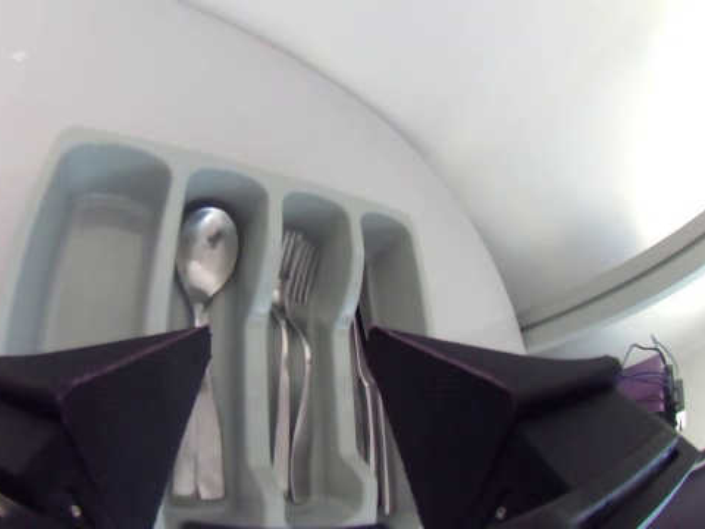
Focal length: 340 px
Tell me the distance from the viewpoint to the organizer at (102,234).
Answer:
The camera is 18.3 centimetres from the organizer at (102,234).
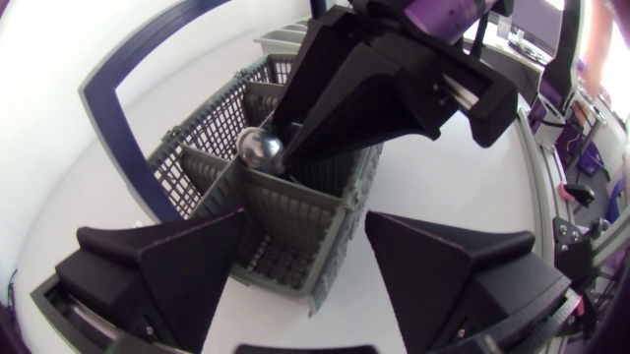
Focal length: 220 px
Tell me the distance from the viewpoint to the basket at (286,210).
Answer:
The camera is 13.8 centimetres from the basket at (286,210).
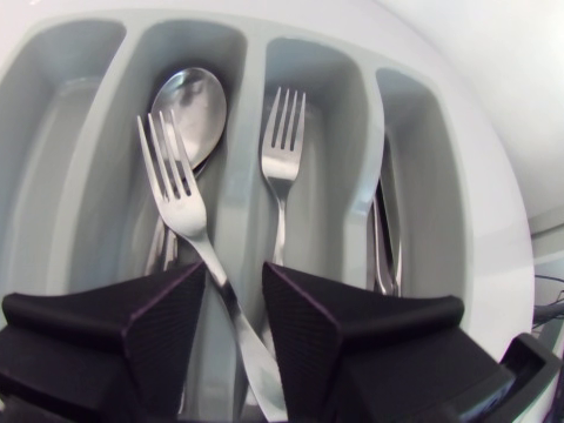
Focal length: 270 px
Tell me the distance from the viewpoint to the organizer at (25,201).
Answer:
The camera is 10.9 centimetres from the organizer at (25,201).
